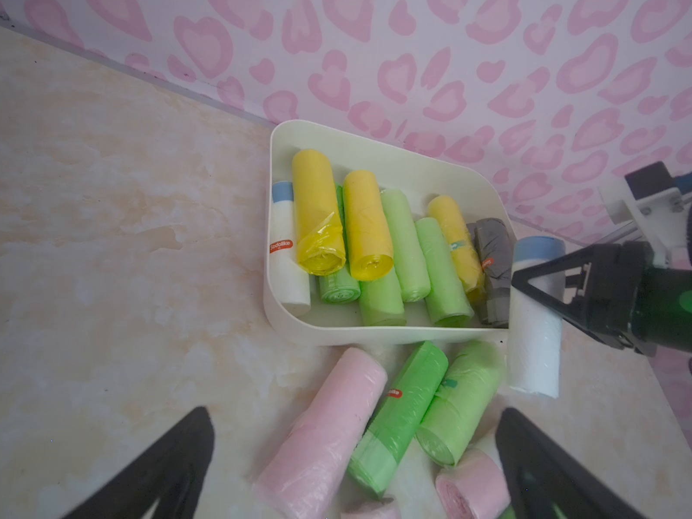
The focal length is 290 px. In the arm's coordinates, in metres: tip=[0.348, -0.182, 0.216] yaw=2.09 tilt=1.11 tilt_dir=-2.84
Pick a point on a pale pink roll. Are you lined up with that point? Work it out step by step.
Pale pink roll: at (298, 481)
Going straight down, the gripper lands at: (257, 451)
Error right in the picture ~ 0.027 m
Error up in the picture ~ -0.020 m
Picture right, in the arm's axes = (cos(yaw), sin(yaw)) = (cos(2.09), sin(2.09)) = (-0.496, 0.868)
Picture up, in the arm's axes = (-sin(yaw), cos(yaw)) = (-0.868, -0.496)
Move = error right * picture right + error up * picture up = 0.027 * (-0.496, 0.868) + (-0.020) * (-0.868, -0.496) = (0.004, 0.033) m
Target = tip + move = (0.348, -0.182) + (0.004, 0.033) = (0.352, -0.149) m
Length of the move = sqrt(0.004**2 + 0.033**2) = 0.033 m
Lined up (within 0.02 m)? 0.033 >= 0.02, so no
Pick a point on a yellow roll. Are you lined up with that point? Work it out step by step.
Yellow roll: at (321, 248)
Going straight down, the gripper lands at: (257, 451)
Error right in the picture ~ 0.020 m
Error up in the picture ~ 0.151 m
Picture right, in the arm's axes = (cos(yaw), sin(yaw)) = (cos(2.09), sin(2.09)) = (-0.496, 0.868)
Picture up, in the arm's axes = (-sin(yaw), cos(yaw)) = (-0.868, -0.496)
Move = error right * picture right + error up * picture up = 0.020 * (-0.496, 0.868) + 0.151 * (-0.868, -0.496) = (-0.141, -0.058) m
Target = tip + move = (0.348, -0.182) + (-0.141, -0.058) = (0.207, -0.240) m
Length of the move = sqrt((-0.141)**2 + (-0.058)**2) = 0.152 m
Lined up (within 0.02 m)? 0.152 >= 0.02, so no
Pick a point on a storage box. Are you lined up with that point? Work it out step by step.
Storage box: at (425, 178)
Going straight down, the gripper lands at: (257, 451)
Error right in the picture ~ 0.190 m
Error up in the picture ~ 0.348 m
Picture right, in the arm's axes = (cos(yaw), sin(yaw)) = (cos(2.09), sin(2.09)) = (-0.496, 0.868)
Picture up, in the arm's axes = (-sin(yaw), cos(yaw)) = (-0.868, -0.496)
Move = error right * picture right + error up * picture up = 0.190 * (-0.496, 0.868) + 0.348 * (-0.868, -0.496) = (-0.396, -0.008) m
Target = tip + move = (0.348, -0.182) + (-0.396, -0.008) = (-0.048, -0.190) m
Length of the move = sqrt((-0.396)**2 + (-0.008)**2) = 0.396 m
Lined up (within 0.02 m)? 0.396 >= 0.02, so no
